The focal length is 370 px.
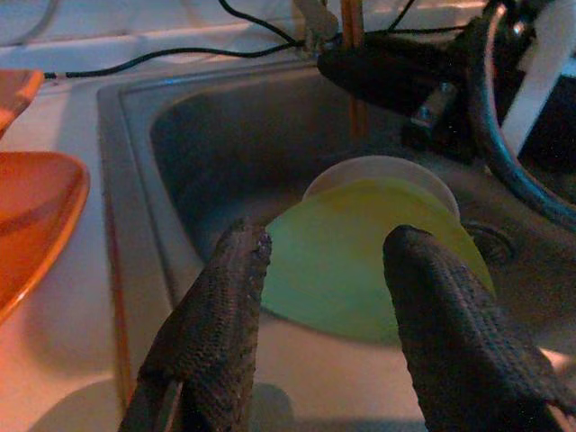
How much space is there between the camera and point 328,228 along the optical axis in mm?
355

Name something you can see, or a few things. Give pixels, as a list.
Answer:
- green plate (360, 271)

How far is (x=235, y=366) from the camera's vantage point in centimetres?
6.1

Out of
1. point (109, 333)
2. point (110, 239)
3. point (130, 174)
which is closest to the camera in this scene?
point (109, 333)

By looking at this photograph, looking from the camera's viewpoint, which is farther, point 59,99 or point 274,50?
point 274,50

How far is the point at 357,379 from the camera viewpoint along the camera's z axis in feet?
0.376

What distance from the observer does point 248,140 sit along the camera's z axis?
0.423 meters

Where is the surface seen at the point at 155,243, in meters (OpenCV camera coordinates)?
(-0.065, 0.013, 0.175)

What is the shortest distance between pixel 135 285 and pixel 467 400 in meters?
0.132

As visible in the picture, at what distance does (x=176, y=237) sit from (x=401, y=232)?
0.121m

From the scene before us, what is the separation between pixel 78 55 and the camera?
0.390 m

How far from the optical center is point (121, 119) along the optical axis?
0.992 feet

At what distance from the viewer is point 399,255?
3.54 inches

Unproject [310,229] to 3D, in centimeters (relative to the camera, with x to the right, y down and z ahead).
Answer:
(2.0, 1.3, 35.9)

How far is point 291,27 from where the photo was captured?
46.5 cm

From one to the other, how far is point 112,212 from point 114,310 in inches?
2.71

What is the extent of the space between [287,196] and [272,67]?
15.8 cm

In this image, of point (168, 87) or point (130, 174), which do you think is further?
point (168, 87)
